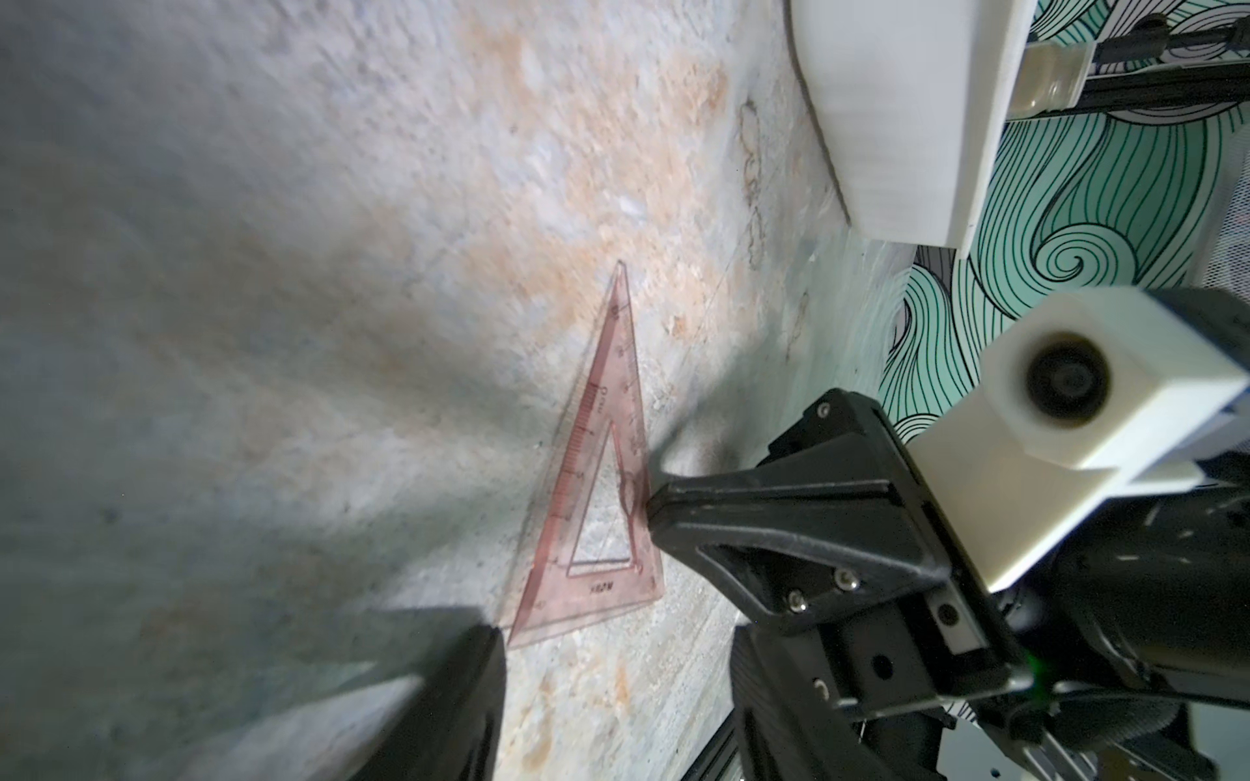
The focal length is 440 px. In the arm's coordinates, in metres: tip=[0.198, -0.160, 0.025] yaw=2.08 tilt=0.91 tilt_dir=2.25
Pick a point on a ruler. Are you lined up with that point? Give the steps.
Ruler: at (575, 592)
Where the gripper would land, going straight down: (544, 595)
Gap right in the picture: about 0.011 m
Gap up in the picture: about -0.007 m
Picture right, in the arm's axes = (cos(yaw), sin(yaw)) = (cos(2.08), sin(2.08)) = (-0.487, 0.873)
Picture up, in the arm's axes = (-sin(yaw), cos(yaw)) = (-0.873, -0.487)
Move = gap right * picture right + gap up * picture up = 0.011 * (-0.487, 0.873) + (-0.007) * (-0.873, -0.487) = (0.001, 0.013) m
Target = tip + move = (0.198, -0.160) + (0.001, 0.013) = (0.199, -0.147) m
Length of the move = sqrt(0.001^2 + 0.013^2) = 0.013 m
Lined up (within 0.02 m)? 0.013 < 0.02, so yes
